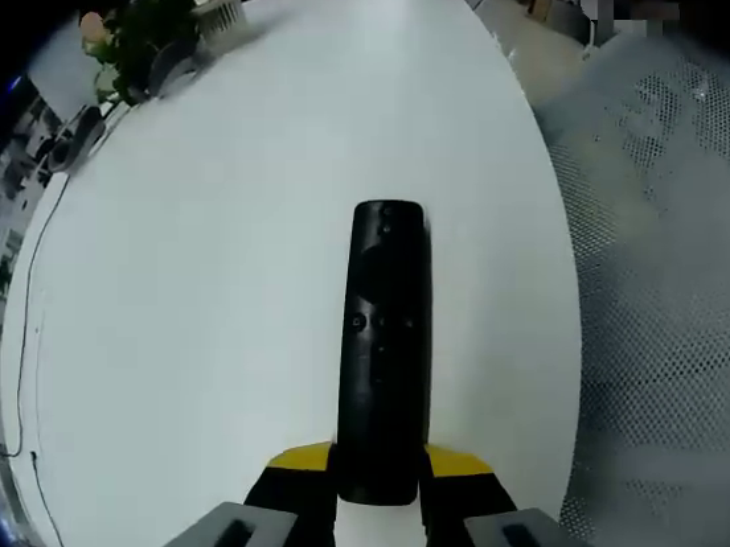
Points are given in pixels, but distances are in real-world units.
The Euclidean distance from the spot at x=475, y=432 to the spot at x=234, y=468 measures 0.13 m.
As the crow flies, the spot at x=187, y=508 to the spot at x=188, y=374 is 0.10 m.
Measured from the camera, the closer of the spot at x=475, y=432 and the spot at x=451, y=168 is the spot at x=475, y=432.
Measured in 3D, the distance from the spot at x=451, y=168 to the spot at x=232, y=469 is 0.23 m.
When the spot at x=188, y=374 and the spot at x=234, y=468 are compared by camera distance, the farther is the spot at x=188, y=374.
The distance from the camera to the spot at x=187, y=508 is 0.10 m.
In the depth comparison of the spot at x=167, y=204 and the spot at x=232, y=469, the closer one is the spot at x=232, y=469.
